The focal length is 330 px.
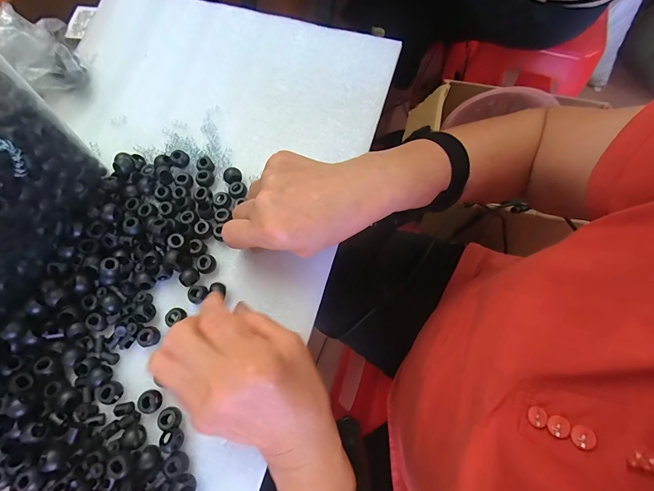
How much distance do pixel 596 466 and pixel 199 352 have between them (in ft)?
0.794

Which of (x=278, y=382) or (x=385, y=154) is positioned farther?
(x=385, y=154)

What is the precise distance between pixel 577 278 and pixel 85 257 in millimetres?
392

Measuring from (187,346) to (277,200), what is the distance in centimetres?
11.6

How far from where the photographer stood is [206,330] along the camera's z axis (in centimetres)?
21.3

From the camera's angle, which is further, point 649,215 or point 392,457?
point 392,457

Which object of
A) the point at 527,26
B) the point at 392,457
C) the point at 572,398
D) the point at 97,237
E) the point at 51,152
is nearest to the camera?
the point at 572,398

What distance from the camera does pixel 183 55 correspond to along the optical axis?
37.5 centimetres

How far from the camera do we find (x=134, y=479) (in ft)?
0.797

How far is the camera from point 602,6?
68.0 centimetres

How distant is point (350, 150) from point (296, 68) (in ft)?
0.376

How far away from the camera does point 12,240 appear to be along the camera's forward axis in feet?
0.841

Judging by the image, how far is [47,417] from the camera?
0.256 metres

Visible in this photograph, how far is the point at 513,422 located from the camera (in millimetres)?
226

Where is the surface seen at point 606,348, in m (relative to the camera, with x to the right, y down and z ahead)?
(0.167, 0.061, 0.196)

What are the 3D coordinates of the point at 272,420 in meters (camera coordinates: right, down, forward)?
(-0.035, 0.112, 0.211)

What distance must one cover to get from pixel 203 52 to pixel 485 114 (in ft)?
1.637

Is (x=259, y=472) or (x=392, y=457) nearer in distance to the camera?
(x=259, y=472)

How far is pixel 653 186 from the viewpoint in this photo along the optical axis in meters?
0.217

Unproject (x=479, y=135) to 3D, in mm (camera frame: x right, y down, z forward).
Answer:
(142, -102, 305)

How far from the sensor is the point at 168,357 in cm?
21.2

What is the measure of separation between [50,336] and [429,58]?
3.936 ft

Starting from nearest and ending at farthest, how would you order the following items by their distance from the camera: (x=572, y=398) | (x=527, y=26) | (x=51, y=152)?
(x=572, y=398) → (x=51, y=152) → (x=527, y=26)
